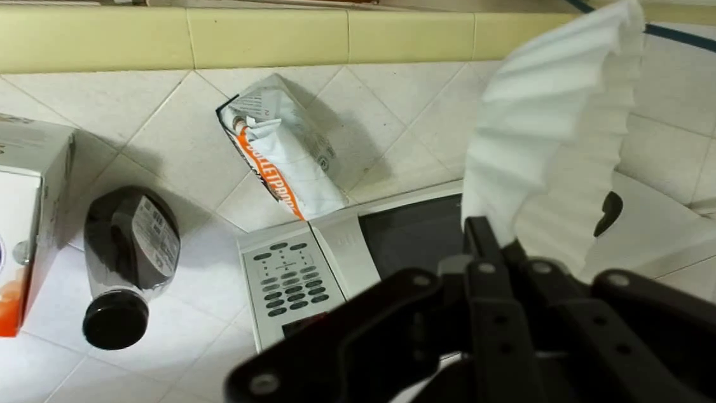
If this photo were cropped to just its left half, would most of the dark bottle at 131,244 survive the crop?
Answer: yes
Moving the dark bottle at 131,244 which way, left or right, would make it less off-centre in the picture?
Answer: right
